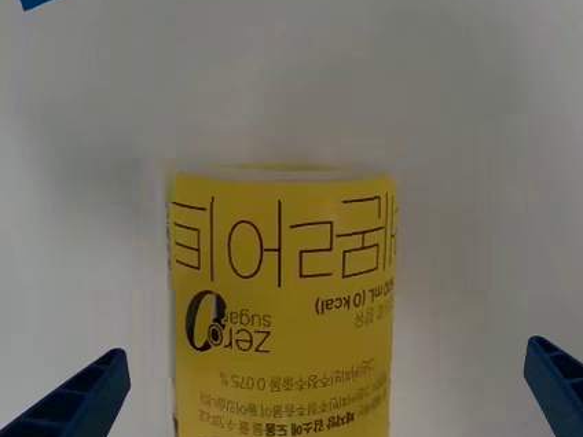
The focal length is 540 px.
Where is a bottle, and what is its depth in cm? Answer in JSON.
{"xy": [282, 408], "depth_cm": 12.8}
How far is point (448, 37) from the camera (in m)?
0.17
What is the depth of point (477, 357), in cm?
19.0
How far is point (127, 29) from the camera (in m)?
0.18
